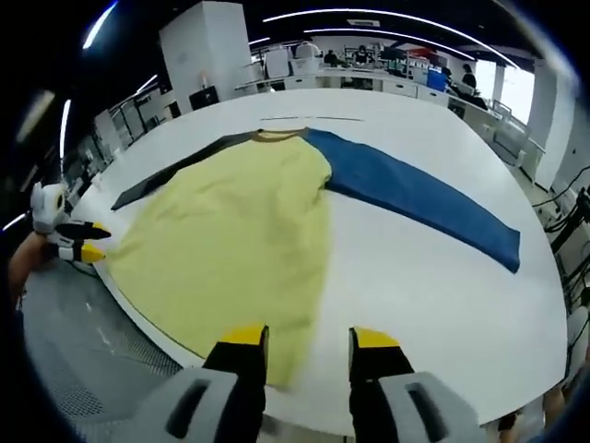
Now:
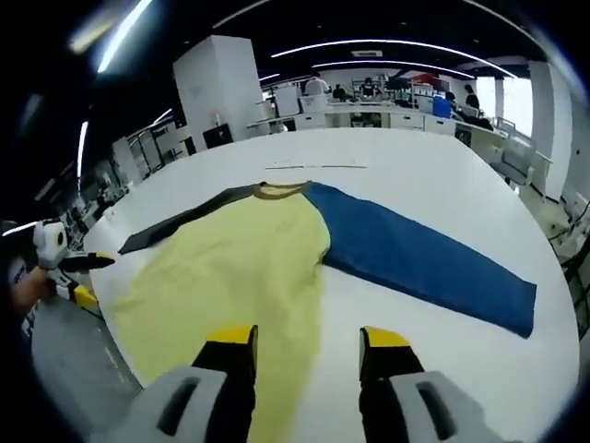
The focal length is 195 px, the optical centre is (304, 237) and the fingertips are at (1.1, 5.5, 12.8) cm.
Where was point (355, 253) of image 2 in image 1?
[355, 182]
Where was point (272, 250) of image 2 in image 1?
[276, 179]
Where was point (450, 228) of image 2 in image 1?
[442, 175]
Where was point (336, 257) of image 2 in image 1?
[338, 184]
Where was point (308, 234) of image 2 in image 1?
[309, 167]
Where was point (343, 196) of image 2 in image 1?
[340, 139]
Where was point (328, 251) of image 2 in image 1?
[330, 179]
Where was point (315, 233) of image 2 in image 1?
[316, 166]
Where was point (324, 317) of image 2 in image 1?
[331, 232]
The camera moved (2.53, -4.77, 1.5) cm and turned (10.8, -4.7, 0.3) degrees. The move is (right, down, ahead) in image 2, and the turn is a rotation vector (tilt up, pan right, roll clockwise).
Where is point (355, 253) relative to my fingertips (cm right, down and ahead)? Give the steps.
Match in image 1: (355, 182)
Lens distortion: too large to triangulate
Estimated depth ≈ 23.4 cm
Right of the camera = (x − centre x) × depth ÷ focal length = (355 − 304) × 23.4 ÷ 195 = 6.1 cm
Down from the camera = (y − centre y) × depth ÷ focal length = (253 − 237) × 23.4 ÷ 195 = 1.9 cm
From the fingertips = (right, down, depth) − fingertips = (6.1, 1.9, 23.4) − (1.1, 5.5, 12.8) = (5.0, -3.6, 10.6) cm
Between the fingers? no
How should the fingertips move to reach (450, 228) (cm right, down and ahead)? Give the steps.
Match in image 1: (442, 175)
Lens distortion: too large to triangulate
Estimated depth ≈ 24.2 cm
Right of the camera ≈ 22.8 cm
Down from the camera ≈ -1.4 cm
From the fingertips = (right, down, depth) − fingertips = (22.8, -1.4, 24.2) − (1.1, 5.5, 12.8) = (21.7, -6.9, 11.4) cm
Between the fingers? no
